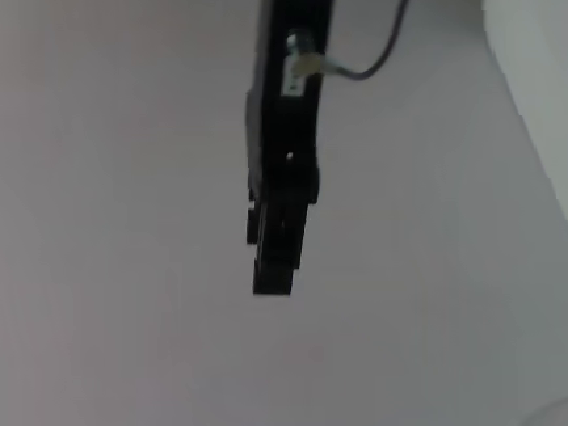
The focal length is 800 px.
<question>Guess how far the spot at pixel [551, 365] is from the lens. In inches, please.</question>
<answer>20.4 in</answer>
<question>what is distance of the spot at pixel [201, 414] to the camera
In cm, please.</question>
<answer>49.3 cm</answer>
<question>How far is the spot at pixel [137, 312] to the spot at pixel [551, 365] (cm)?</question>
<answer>26.4 cm</answer>
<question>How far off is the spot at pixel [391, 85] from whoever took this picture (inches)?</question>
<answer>25.2 in</answer>
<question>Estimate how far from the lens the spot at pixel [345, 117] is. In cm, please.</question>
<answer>62.3 cm</answer>
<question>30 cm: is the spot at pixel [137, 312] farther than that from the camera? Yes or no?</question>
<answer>yes</answer>
